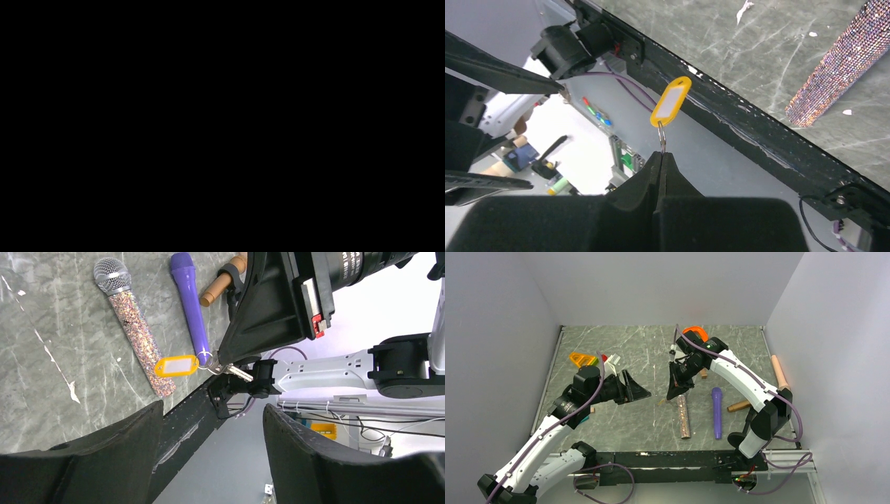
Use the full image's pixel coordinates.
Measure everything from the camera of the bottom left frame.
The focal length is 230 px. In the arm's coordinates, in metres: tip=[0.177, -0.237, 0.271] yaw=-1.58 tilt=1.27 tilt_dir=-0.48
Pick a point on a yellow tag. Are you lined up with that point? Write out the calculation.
Yellow tag: pixel (175, 365)
Spot straight below the gripper: (56, 405)
Error right in the image ~ 0.032 m
Error up in the image ~ 0.039 m
Image right, in the arm's axes = (cos(yaw), sin(yaw)) = (cos(-1.58), sin(-1.58)) = (-0.009, -1.000)
Image up, in the arm's axes = (-sin(yaw), cos(yaw)) = (1.000, -0.009)
Move = error right * image right + error up * image up = 0.032 * (-0.009, -1.000) + 0.039 * (1.000, -0.009) = (0.039, -0.032) m
Goal = tip + move = (0.177, -0.237) + (0.039, -0.032) = (0.216, -0.269) m
Distance to move = sqrt(0.039**2 + (-0.032)**2) = 0.050 m
Lined up (within 0.02 m)? 0.050 >= 0.02, so no
